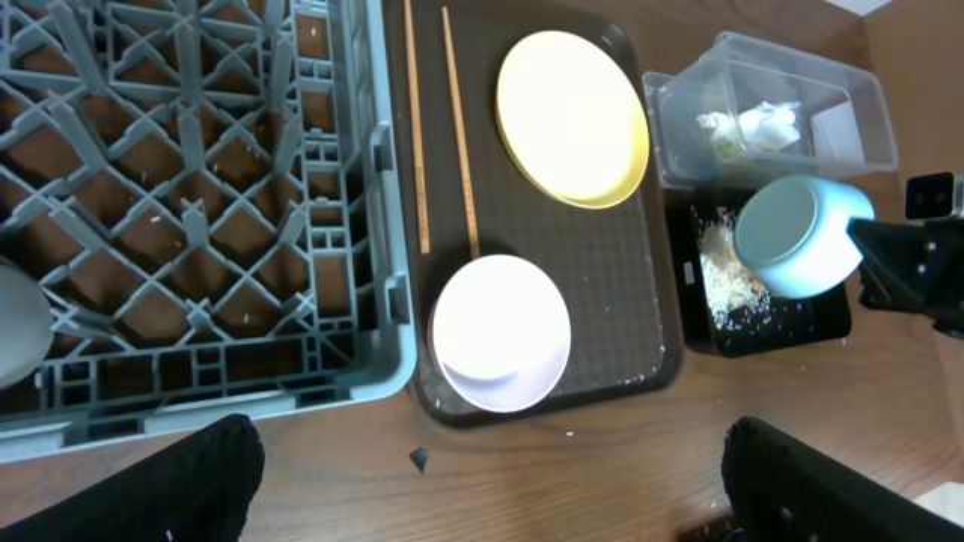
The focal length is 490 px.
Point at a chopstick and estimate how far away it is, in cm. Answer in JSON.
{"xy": [449, 53], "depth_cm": 44.6}
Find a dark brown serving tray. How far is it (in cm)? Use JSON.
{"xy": [600, 249], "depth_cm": 49.5}
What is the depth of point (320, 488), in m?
0.345
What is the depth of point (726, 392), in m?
0.551
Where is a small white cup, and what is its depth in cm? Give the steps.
Pixel: (799, 253)
Opposite edges: (784, 295), (816, 177)
Span in the image = √((816 − 784)² + (295 − 177)²) = 122 px
Actual span ≈ 10.7 cm
Distance from the camera = focal length × actual span ÷ span in the image = 490 × 10.7 ÷ 122 = 43.0 cm
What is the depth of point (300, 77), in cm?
36.8
